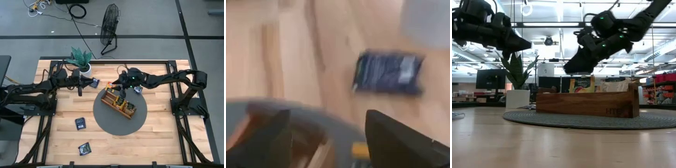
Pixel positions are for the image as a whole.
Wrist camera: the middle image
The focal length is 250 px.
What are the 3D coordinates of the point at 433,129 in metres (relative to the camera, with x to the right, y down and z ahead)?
(0.090, 0.043, 0.252)

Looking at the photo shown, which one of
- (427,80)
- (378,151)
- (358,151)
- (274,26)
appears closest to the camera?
(378,151)

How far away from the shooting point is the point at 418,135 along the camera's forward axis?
0.085 metres

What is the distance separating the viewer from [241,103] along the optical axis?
0.904 feet

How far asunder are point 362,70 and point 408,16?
0.096m

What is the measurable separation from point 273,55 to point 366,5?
0.548 feet

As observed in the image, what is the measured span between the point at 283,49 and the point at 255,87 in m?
0.071

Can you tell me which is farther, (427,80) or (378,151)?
(427,80)

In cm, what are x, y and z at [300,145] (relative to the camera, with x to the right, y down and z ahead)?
(-3.2, 5.2, 20.9)

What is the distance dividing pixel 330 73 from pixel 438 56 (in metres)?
0.131

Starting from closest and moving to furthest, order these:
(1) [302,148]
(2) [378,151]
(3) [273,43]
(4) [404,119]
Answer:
(2) [378,151] < (1) [302,148] < (4) [404,119] < (3) [273,43]

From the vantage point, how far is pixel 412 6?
1.021 feet

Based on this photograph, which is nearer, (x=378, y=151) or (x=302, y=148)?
(x=378, y=151)

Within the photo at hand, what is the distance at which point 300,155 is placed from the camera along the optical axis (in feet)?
0.732

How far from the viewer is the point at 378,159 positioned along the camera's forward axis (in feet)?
0.318

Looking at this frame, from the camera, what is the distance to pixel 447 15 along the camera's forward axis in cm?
28.9

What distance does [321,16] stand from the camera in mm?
381

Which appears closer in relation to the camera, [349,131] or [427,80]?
[349,131]

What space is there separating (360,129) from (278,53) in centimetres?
15.5

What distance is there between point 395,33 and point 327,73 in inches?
4.47

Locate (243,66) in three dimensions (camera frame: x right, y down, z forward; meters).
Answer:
(-0.125, -0.022, 0.318)

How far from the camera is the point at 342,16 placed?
378 mm

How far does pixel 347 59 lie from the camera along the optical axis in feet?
1.049
